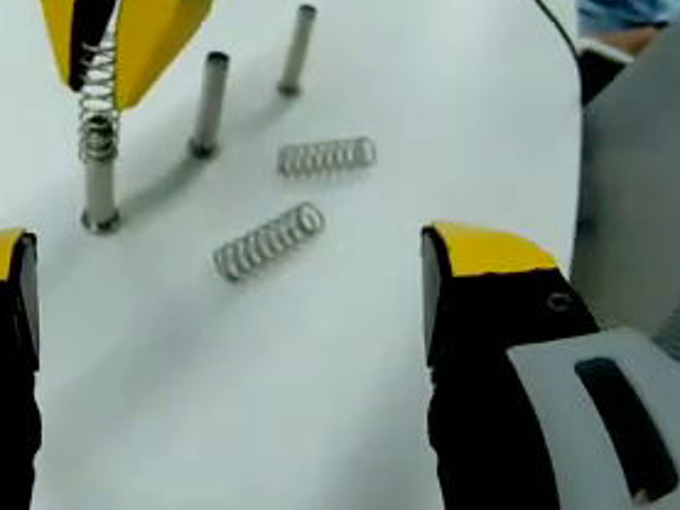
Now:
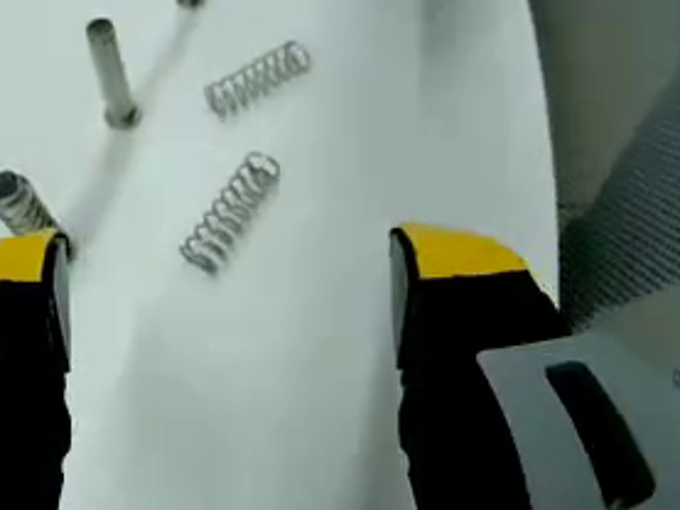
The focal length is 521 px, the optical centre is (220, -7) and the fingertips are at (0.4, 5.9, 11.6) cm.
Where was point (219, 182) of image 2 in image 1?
[268, 215]
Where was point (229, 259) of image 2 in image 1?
[257, 277]
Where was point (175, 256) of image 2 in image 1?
[208, 259]
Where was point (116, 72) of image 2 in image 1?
[217, 102]
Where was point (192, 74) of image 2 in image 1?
[272, 139]
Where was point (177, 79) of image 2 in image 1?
[257, 140]
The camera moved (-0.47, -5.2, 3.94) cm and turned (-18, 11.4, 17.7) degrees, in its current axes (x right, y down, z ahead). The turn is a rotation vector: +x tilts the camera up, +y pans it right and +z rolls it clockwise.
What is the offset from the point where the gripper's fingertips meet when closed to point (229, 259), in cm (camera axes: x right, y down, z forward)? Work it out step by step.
Match in image 1: (257, 277)
Lens distortion: large, but it has little effect on this depth
With the camera's turn undone = (257, 277) rotated by (18, -11.4, -17.7) degrees = (207, 85)
Parallax in y = 85 - 259 = -174 px
Pixels from centre = 85 - (-7) = 92 px
Depth = (focal length * move down - pixels from centre * move ahead) / parallax = (521 * (-5.2) - 92 * 3.94) / (-174) = (-2709.2 - 362.48) / (-174) = -3071.68 / (-174) = 17.7 cm
Right of the camera ~ 0.3 cm
Down from the camera ~ 10.0 cm
From the fingertips = (right, down, depth) - fingertips = (0.3, 10.0, 17.7) - (0.4, 5.9, 11.6) = (-0.1, 4.1, 6.1) cm
Between the fingers? no
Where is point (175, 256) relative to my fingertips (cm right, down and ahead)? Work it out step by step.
Match in image 1: (208, 259)
Lens distortion: large, but it has little effect on this depth
With the camera's turn undone = (208, 259) rotated by (18, -11.4, -17.7) degrees = (161, 87)
Parallax in y = 87 - 256 = -169 px
Pixels from centre = 87 - (-7) = 94 px
Depth = (focal length * move down - pixels from centre * move ahead) / parallax = (521 * (-5.2) - 94 * 3.94) / (-169) = (-2709.2 - 370.36) / (-169) = -3079.56 / (-169) = 18.2 cm
Right of the camera ~ -1.7 cm
Down from the camera ~ 10.1 cm
From the fingertips = (right, down, depth) - fingertips = (-1.7, 10.1, 18.2) - (0.4, 5.9, 11.6) = (-2.1, 4.2, 6.6) cm
Between the fingers? no
